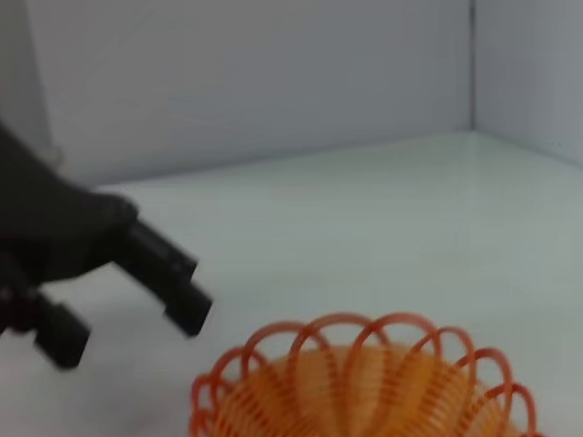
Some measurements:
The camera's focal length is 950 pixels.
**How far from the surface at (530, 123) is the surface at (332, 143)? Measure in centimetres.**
18.6 cm

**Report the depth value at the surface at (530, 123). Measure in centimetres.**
83.5 cm

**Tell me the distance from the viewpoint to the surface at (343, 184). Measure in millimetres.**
791 mm

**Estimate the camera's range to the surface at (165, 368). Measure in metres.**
0.490 m

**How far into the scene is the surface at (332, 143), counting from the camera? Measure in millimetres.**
901 mm

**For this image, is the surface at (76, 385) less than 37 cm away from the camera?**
no

